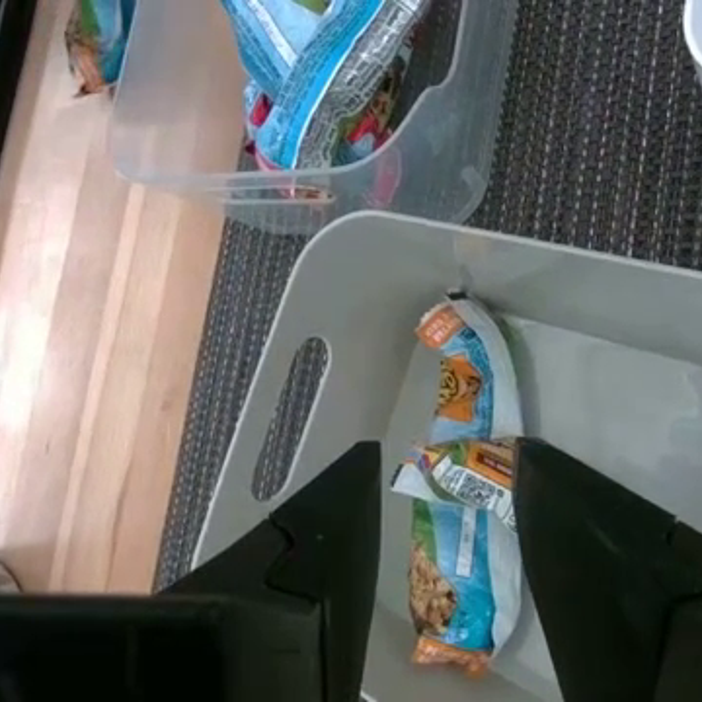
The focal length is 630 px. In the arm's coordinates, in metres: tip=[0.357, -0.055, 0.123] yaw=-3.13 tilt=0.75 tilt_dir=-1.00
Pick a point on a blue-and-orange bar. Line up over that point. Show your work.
Blue-and-orange bar: at (465, 486)
Going straight down, the gripper lands at: (562, 497)
Error right in the image ≈ -0.021 m
Error up in the image ≈ 0.002 m
Image right, in the arm's axes = (cos(yaw), sin(yaw)) = (cos(-3.13), sin(-3.13)) = (-1.000, -0.012)
Image up, in the arm's axes = (-sin(yaw), cos(yaw)) = (0.012, -1.000)
Move = error right × image right + error up × image up = -0.021 × (-1.000, -0.012) + 0.002 × (0.012, -1.000) = (0.021, -0.002) m
Target = tip + move = (0.357, -0.055) + (0.021, -0.002) = (0.378, -0.057) m
Length of the move = √(0.021² + (-0.002)²) = 0.021 m
Lined up already (within 0.02 m)? 0.021 ≥ 0.02, so no
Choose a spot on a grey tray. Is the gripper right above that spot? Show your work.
Grey tray: at (656, 422)
Going straight down, the gripper lands at: (562, 497)
Error right in the image ≈ 0.034 m
Error up in the image ≈ 0.025 m
Image right, in the arm's axes = (cos(yaw), sin(yaw)) = (cos(-3.13), sin(-3.13)) = (-1.000, -0.012)
Image up, in the arm's axes = (-sin(yaw), cos(yaw)) = (0.012, -1.000)
Move = error right × image right + error up × image up = 0.034 × (-1.000, -0.012) + 0.025 × (0.012, -1.000) = (-0.034, -0.025) m
Target = tip + move = (0.357, -0.055) + (-0.034, -0.025) = (0.323, -0.080) m
Length of the move = √((-0.034)² + (-0.025)²) = 0.042 m
Lined up (within 0.02 m)? 0.042 ≥ 0.02, so no
